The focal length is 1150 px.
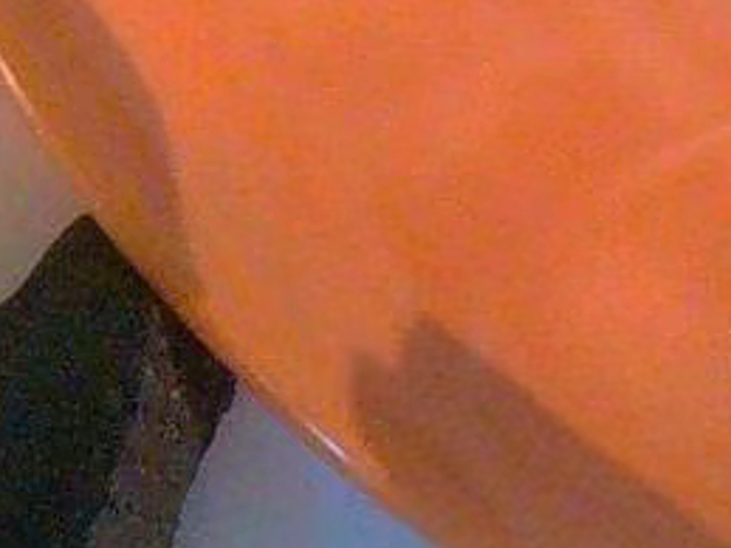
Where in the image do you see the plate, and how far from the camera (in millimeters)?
(396, 32), 124 millimeters

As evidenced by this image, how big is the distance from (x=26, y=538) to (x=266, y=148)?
1.63 inches

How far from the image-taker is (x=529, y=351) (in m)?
0.12

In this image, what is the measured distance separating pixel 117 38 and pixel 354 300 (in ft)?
0.09

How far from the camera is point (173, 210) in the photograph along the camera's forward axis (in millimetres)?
83

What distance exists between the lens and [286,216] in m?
0.10

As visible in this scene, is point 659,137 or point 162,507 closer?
point 162,507

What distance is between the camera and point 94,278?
0.08 m

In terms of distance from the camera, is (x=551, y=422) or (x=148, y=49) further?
(x=551, y=422)

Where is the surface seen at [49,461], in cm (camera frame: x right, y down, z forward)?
(-1.8, 1.1, 7.0)

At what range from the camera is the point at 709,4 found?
19.4 centimetres

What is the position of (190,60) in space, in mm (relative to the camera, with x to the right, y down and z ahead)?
(-14, -17, 95)

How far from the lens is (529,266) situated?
0.13m

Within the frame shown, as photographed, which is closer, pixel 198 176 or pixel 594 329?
pixel 198 176

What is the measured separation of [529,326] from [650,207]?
0.04m

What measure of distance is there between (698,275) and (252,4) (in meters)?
0.08

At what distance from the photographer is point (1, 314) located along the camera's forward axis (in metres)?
0.08

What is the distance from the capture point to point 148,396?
0.252 feet
